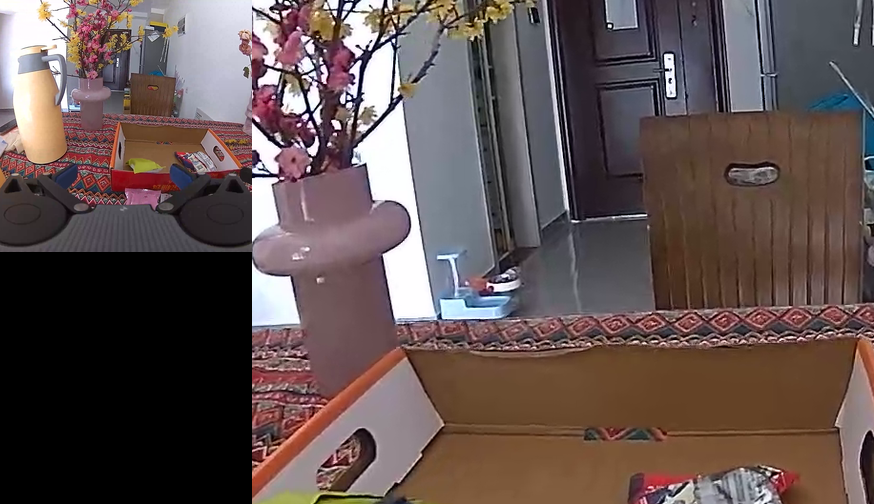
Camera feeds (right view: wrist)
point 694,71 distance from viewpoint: 469.0 cm
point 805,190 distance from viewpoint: 116.9 cm
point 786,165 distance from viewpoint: 117.9 cm
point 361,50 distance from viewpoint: 54.4 cm
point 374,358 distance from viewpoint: 61.8 cm
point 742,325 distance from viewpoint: 65.8 cm
